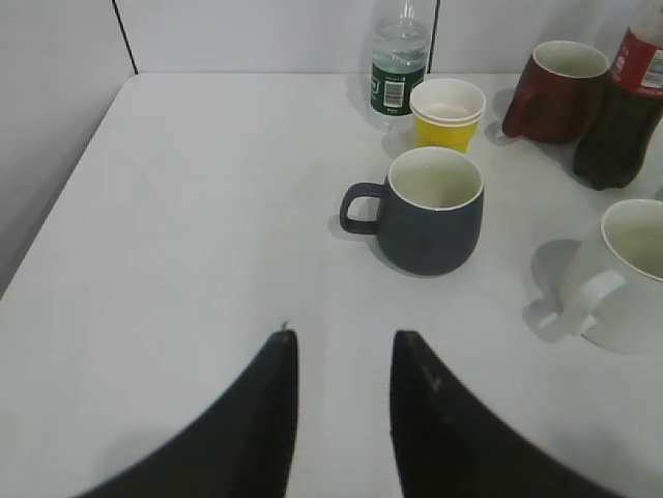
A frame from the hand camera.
Determine the physical width of the gray cup located at 428,211.
Answer: ~0.094m
the depth at the white mug located at 618,277?
Answer: ~0.340m
